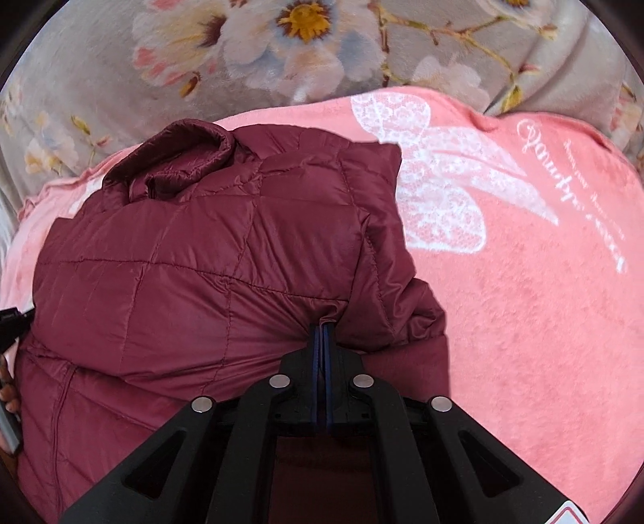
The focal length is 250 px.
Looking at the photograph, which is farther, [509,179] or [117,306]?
[509,179]

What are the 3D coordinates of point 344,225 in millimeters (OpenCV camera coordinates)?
(10, -21, 115)

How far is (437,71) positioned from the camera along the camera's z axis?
9.64 inches

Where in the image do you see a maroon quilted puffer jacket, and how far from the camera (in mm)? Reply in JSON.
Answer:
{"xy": [201, 250], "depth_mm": 124}

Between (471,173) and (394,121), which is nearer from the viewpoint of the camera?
(471,173)

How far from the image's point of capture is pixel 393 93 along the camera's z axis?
276mm

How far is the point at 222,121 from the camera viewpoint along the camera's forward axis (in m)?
0.293

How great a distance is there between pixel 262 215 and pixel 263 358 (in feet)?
0.240

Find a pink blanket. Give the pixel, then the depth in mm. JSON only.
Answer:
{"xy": [523, 302], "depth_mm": 111}

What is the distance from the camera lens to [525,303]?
0.110 meters

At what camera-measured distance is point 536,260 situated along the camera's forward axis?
0.126 metres

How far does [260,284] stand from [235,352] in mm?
34

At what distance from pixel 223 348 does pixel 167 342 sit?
3.2cm

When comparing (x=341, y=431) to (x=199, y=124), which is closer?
(x=341, y=431)

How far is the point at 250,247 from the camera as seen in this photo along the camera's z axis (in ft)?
0.400

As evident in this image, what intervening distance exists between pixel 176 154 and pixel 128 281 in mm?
209

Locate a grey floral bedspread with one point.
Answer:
(282, 53)

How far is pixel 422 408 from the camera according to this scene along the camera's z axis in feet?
0.224

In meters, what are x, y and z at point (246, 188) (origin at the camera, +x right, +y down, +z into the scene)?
(-0.051, -0.054, 0.152)

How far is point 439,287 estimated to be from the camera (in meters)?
0.128
